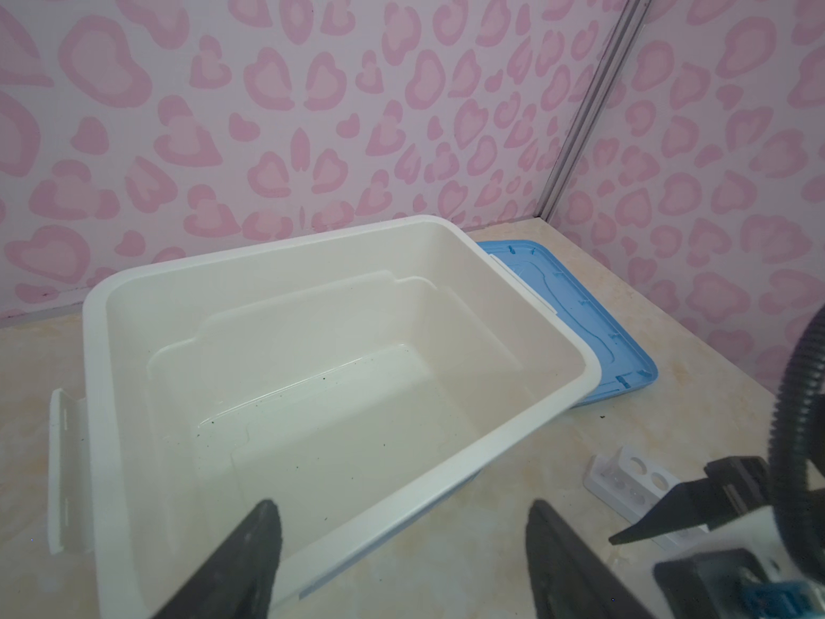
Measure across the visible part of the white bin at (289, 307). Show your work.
Physical size ≈ 32.6 cm
Edges: (89, 459), (596, 359)
Size in the image = √((596 − 89)² + (459 − 359)²) = 517 px
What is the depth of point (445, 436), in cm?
40.4
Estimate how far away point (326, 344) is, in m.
0.411
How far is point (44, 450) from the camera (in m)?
0.327
